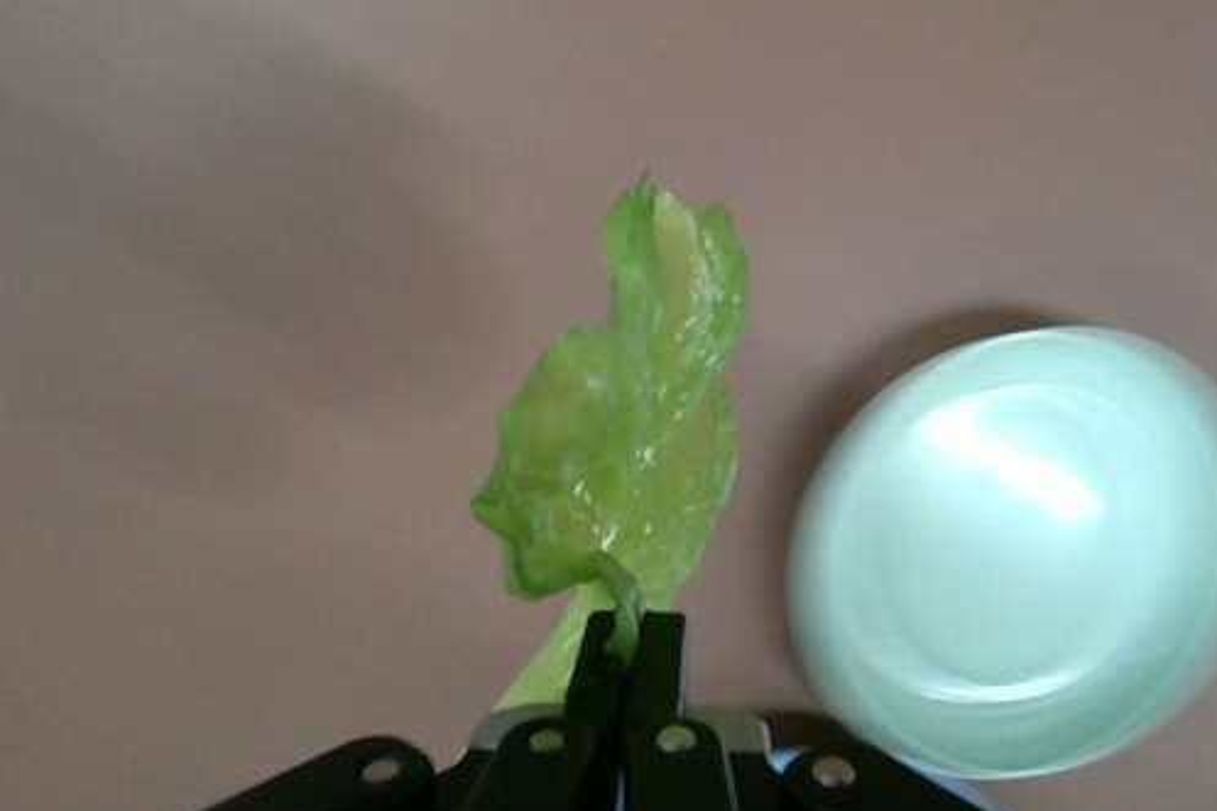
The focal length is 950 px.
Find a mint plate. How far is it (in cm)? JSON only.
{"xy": [1174, 483], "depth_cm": 41.9}
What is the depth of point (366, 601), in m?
0.38
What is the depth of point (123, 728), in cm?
37.5
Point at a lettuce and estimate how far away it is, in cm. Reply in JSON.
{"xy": [623, 422], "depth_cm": 16.0}
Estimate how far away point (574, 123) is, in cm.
36.7
